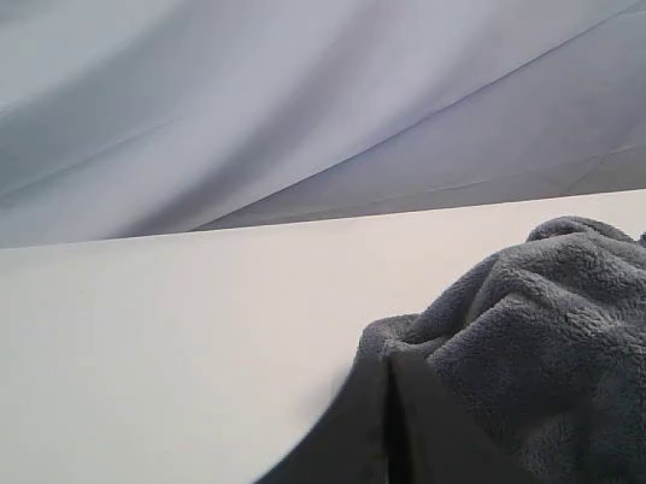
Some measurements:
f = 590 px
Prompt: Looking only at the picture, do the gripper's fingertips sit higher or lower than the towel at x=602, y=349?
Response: lower

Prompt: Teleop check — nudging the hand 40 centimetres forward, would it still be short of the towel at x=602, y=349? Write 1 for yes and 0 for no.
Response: 0

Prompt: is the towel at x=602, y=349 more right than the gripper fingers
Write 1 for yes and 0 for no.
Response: 1

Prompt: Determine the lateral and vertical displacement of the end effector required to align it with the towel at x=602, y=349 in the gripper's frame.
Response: 11.2 centimetres right, then 8.0 centimetres down

